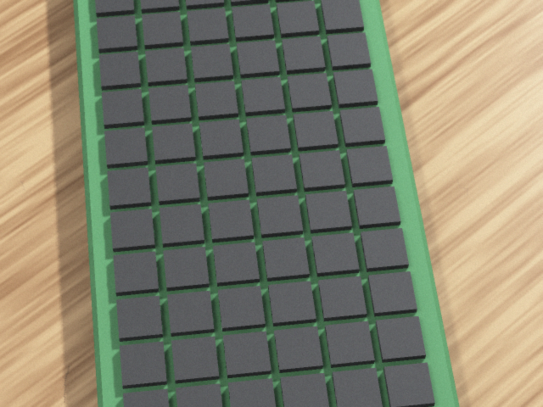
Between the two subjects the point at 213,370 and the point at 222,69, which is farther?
the point at 222,69

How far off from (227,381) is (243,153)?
0.099 meters

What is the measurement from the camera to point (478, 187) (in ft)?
1.948

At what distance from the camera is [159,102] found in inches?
23.32

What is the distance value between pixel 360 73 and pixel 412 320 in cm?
11.4

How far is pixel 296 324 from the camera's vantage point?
0.545 m

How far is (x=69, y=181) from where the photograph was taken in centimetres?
59.2

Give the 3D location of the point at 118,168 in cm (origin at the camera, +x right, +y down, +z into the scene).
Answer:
(-6.1, -1.4, 57.9)

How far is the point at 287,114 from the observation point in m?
0.594

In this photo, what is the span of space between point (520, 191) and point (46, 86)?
0.661ft

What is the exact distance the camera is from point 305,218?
1.866ft

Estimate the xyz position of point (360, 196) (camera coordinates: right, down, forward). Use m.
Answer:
(0.035, -0.003, 0.571)

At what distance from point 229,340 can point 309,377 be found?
3.3cm

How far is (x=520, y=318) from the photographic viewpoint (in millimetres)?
564

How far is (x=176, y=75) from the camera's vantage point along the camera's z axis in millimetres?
599

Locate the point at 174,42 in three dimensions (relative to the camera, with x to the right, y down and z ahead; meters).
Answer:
(-0.040, -0.067, 0.608)

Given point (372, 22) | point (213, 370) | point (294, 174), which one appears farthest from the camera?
point (372, 22)

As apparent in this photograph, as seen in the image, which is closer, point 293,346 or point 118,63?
point 293,346

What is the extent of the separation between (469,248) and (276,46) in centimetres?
11.8

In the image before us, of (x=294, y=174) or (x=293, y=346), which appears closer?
(x=293, y=346)

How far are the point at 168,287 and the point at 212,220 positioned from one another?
1.32 inches

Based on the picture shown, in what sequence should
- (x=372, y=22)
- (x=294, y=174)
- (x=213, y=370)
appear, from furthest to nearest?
(x=372, y=22) > (x=294, y=174) > (x=213, y=370)

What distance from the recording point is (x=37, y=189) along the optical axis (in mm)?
590
